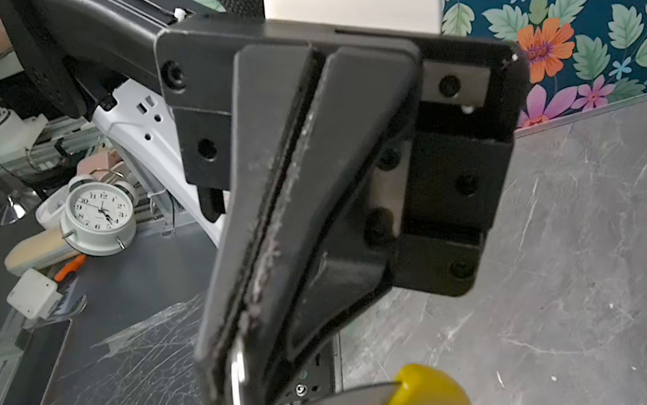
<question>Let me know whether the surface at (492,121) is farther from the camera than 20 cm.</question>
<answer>no</answer>
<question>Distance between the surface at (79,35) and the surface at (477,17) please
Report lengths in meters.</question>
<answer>0.542 m</answer>
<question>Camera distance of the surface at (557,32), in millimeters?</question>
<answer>703 mm</answer>
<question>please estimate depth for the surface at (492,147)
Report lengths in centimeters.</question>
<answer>13.3 cm</answer>
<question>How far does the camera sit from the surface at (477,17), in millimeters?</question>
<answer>690 mm</answer>
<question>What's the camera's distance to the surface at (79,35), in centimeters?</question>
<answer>33.4 cm</answer>
